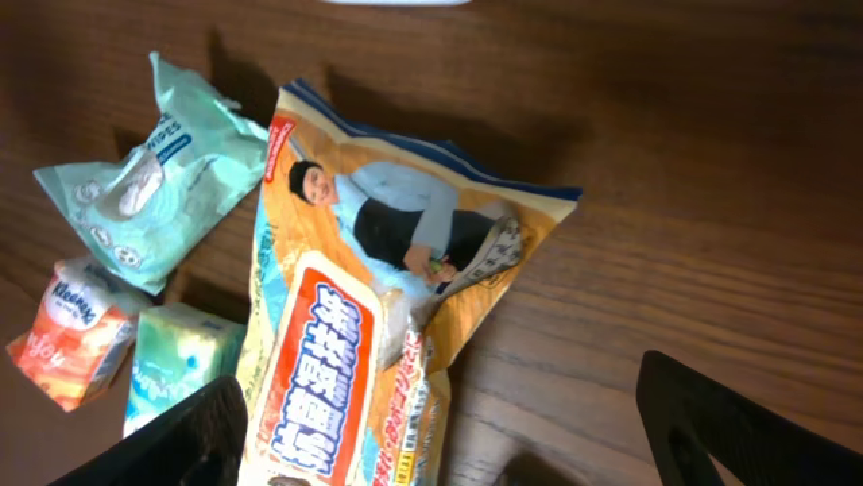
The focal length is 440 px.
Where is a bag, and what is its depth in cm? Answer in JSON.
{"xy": [68, 353], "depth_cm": 23.0}
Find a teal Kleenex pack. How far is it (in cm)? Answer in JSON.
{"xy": [190, 342], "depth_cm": 20.9}
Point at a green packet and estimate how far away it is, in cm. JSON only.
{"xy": [142, 204], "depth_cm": 20.4}
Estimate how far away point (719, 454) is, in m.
0.07
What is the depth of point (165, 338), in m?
0.21
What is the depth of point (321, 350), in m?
0.17
